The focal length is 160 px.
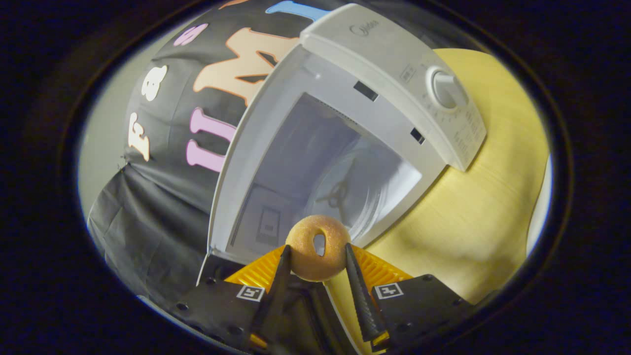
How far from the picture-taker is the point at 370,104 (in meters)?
0.11

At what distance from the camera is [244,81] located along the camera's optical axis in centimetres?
38.2

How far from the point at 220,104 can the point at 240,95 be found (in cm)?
8.5

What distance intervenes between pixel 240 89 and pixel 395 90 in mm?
513

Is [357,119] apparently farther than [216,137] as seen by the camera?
No

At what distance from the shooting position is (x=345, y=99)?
0.11 m

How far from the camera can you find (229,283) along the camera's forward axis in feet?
0.21

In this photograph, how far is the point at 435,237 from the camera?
0.15 meters

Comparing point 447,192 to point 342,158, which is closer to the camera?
point 447,192

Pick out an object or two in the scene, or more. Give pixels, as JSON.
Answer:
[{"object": "turntable", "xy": [344, 197]}, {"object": "microwave", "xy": [344, 123]}, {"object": "doughnut", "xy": [318, 246]}]

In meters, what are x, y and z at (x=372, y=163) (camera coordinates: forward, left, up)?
(0.253, -0.093, 0.032)

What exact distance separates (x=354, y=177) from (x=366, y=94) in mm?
186

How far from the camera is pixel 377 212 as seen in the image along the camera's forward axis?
0.20 m

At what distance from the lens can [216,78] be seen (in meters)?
0.35

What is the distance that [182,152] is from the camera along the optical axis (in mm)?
474

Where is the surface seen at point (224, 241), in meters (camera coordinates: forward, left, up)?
(0.186, 0.134, -0.099)

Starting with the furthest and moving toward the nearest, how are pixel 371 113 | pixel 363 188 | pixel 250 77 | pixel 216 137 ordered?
pixel 216 137 → pixel 250 77 → pixel 363 188 → pixel 371 113

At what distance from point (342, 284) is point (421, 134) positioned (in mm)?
296
